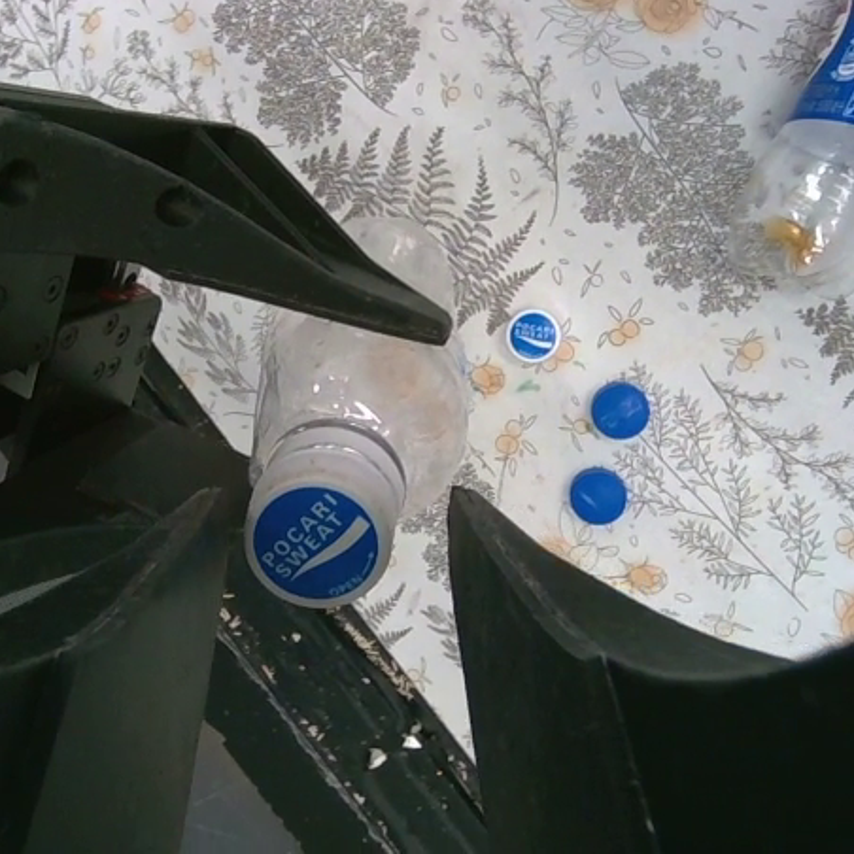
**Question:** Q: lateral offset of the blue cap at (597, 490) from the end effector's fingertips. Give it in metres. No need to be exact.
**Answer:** 0.14 to the right

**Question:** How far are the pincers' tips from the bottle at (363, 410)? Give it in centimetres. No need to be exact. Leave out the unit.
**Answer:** 3

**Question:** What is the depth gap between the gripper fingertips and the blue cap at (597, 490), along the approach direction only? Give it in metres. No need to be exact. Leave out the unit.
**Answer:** 0.14

